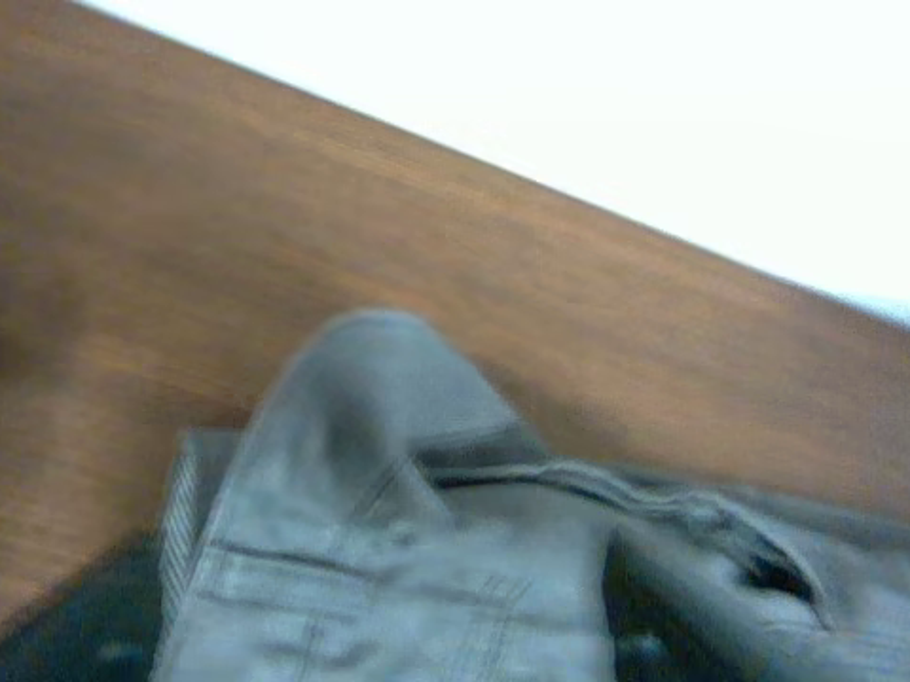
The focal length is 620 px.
- How far is the cloth near [395, 548] beyond where the jaws currently end, along the gripper axis?
- 3.1 inches
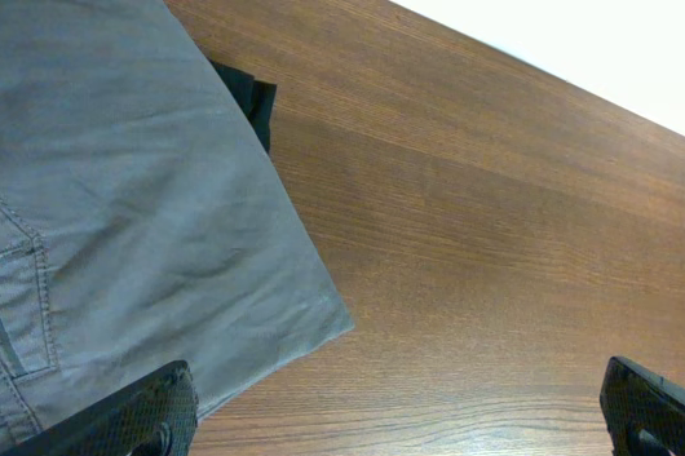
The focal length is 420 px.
- How far is the cloth near [155, 265] beyond where the jaws currently end, along the gripper axis?
- 4.9 inches
